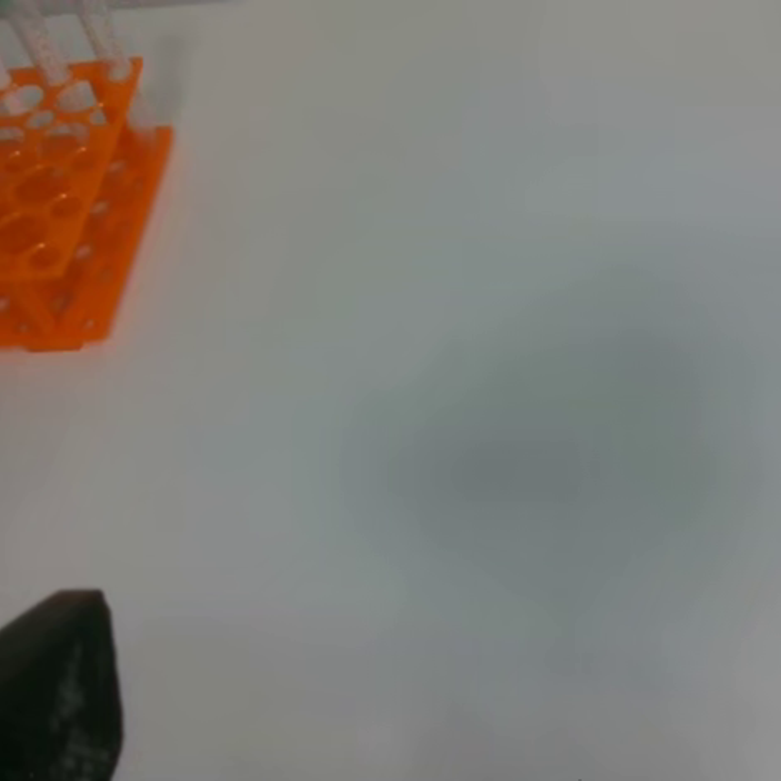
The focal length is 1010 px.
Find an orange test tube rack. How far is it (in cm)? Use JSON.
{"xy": [42, 181], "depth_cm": 51.4}
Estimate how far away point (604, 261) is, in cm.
52.4
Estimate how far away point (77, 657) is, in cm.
11.7
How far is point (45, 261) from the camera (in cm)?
49.2
